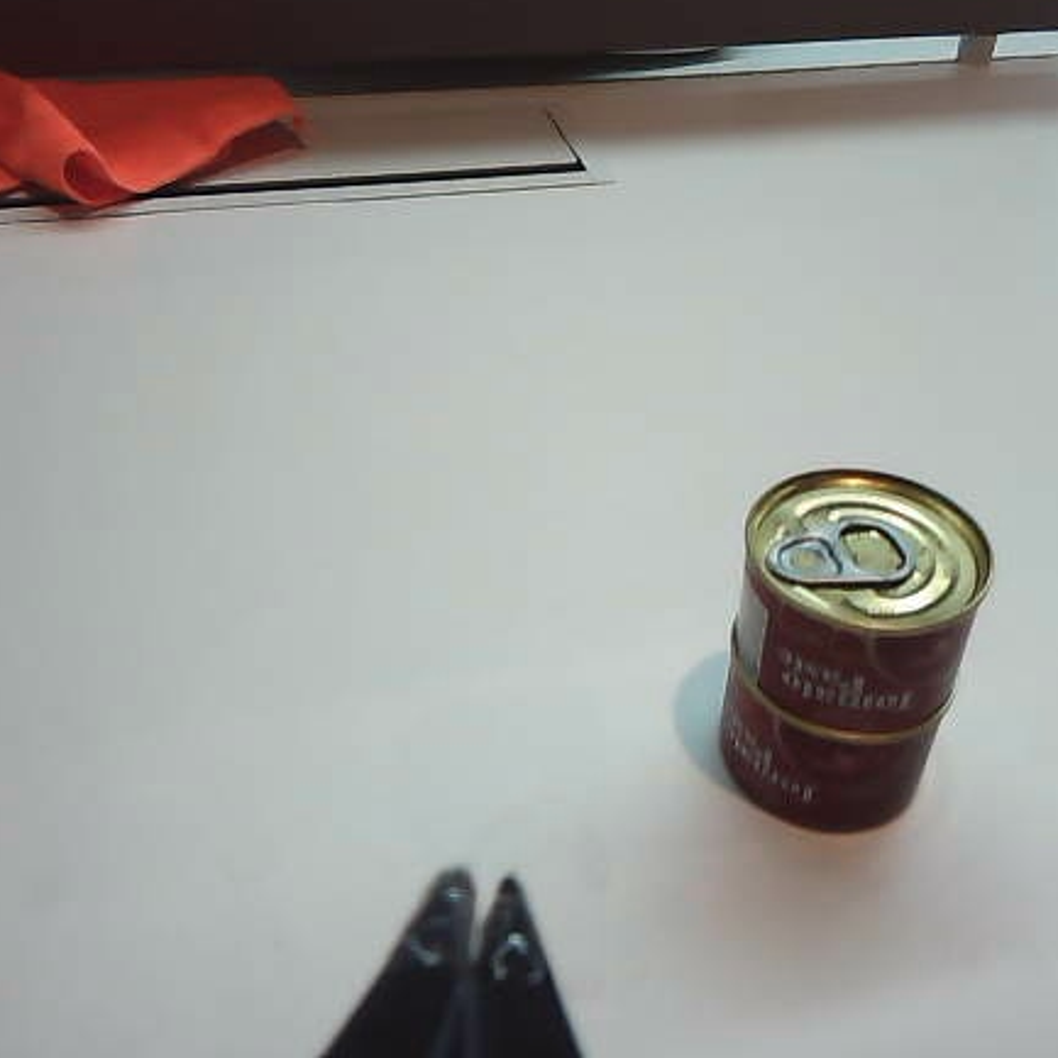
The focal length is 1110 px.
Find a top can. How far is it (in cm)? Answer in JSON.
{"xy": [868, 550], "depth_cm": 24.8}
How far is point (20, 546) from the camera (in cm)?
34.7
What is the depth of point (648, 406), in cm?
42.1
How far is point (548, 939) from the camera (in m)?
0.250
